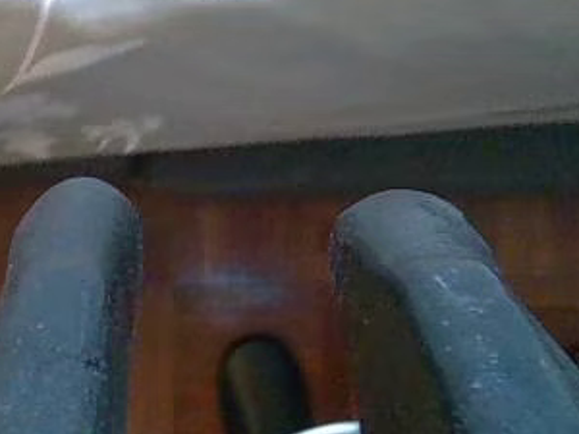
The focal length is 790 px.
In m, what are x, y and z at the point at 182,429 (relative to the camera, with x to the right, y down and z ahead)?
(-0.092, 0.179, 0.663)

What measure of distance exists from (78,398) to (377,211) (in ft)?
0.158

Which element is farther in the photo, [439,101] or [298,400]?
[298,400]

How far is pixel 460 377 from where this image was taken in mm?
67

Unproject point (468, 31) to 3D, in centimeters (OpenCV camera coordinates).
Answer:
(5.6, -6.0, 26.0)

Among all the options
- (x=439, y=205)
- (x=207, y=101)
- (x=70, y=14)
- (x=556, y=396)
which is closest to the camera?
(x=556, y=396)

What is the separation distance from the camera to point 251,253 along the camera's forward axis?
0.672 metres

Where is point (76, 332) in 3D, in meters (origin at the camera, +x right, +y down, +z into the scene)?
(-0.018, 0.010, 0.066)

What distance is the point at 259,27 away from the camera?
0.240 metres

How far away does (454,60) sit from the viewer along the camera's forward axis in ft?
0.912

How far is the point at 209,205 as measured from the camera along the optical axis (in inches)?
26.15

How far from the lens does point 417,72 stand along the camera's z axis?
282 mm

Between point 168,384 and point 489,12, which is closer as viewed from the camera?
point 489,12

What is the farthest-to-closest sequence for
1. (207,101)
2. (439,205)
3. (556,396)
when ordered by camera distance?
1. (207,101)
2. (439,205)
3. (556,396)

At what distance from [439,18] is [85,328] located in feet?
0.685

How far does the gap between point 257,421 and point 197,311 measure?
10.2 centimetres

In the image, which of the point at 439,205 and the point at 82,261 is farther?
the point at 439,205

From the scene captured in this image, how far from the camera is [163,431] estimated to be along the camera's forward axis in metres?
0.660

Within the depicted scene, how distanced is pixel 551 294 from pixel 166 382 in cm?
33.3

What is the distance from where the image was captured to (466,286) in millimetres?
77

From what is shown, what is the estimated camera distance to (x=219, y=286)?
66.8 centimetres

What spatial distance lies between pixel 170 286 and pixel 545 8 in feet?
1.515

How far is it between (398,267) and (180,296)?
0.593 meters
